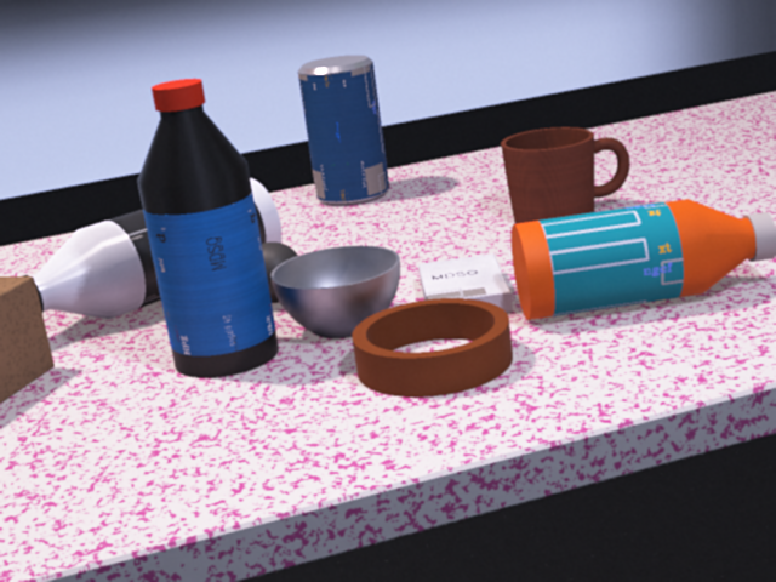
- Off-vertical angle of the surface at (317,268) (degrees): 13
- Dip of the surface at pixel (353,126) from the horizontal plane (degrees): 90
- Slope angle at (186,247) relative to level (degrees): 90
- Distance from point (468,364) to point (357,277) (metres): 0.169
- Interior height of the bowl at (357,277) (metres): 0.036
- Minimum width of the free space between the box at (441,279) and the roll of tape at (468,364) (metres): 0.020
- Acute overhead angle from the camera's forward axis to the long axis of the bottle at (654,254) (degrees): 88
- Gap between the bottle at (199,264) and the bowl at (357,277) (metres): 0.004
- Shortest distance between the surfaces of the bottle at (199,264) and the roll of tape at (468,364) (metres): 0.061
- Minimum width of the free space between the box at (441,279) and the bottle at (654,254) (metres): 0.005
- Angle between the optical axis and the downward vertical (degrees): 71
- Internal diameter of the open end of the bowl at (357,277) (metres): 0.080
